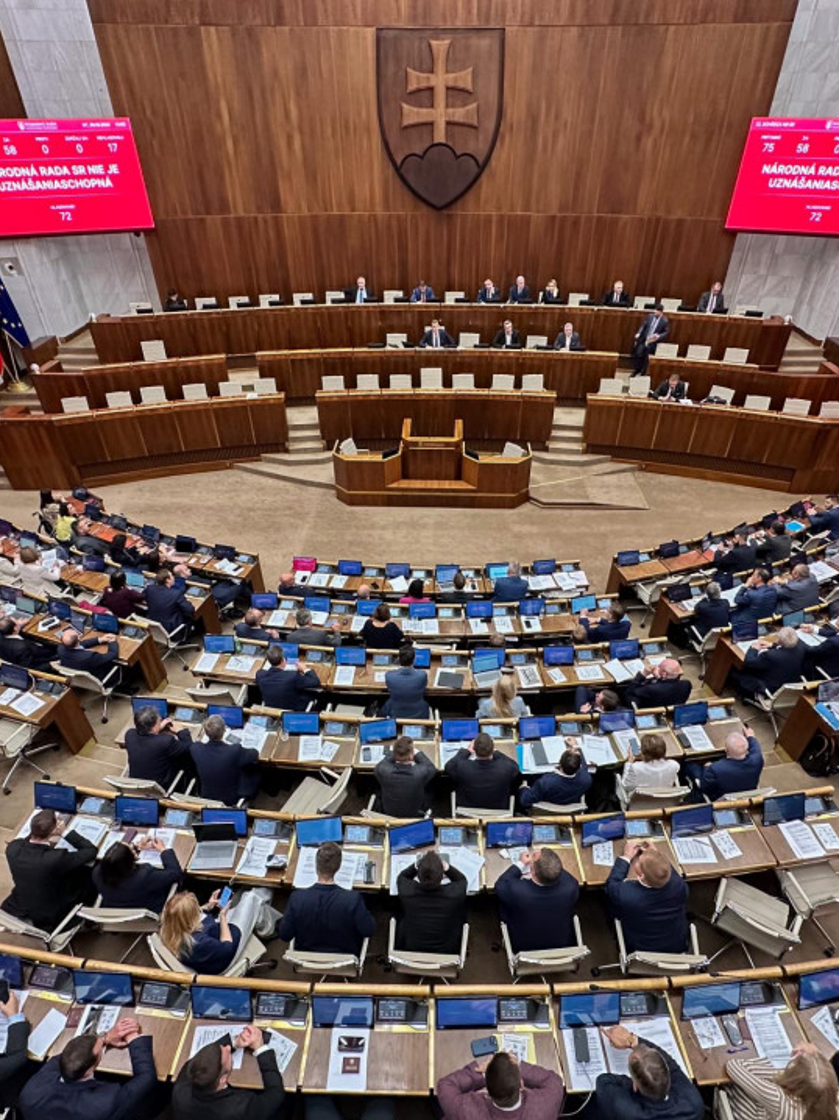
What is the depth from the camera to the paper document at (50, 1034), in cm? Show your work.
Opposite edges: (63, 1010), (30, 1056)
True size parallel to the image plane ≈ 34.3 cm
Size in pixels = √((63 − 30)² + (1056 − 1010)²) = 57 px
Focal length ≈ 720 px
Depth = focal length × true size / size in pixels = 720 × 34.3 / 57 = 433.3 cm
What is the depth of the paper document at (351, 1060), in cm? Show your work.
Opposite edges: (351, 1028), (345, 1092)
True size parallel to the image plane ≈ 38.7 cm
Size in pixels = √((351 − 345)² + (1092 − 1028)²) = 64 px
Depth = focal length × true size / size in pixels = 720 × 38.7 / 64 = 435.4 cm
